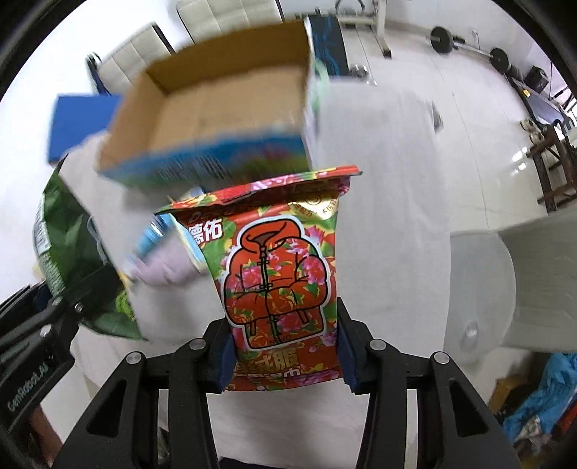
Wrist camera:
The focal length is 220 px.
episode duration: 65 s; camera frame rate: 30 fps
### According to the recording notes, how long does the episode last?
The episode lasts 65 seconds.

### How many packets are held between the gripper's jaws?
One packet

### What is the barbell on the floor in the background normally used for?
It is normally used for weightlifting and strength training.

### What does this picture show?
A black gripper holds a red floral packet above a table with a light grey cover, with an open cardboard box and other items nearby.

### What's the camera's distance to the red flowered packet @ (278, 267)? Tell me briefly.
Maybe 8.9 centimetres.

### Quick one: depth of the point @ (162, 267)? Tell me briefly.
It's roughly 27.1 centimetres from the lens.

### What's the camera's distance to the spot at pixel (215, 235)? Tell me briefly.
I'd estimate 8.9 centimetres.

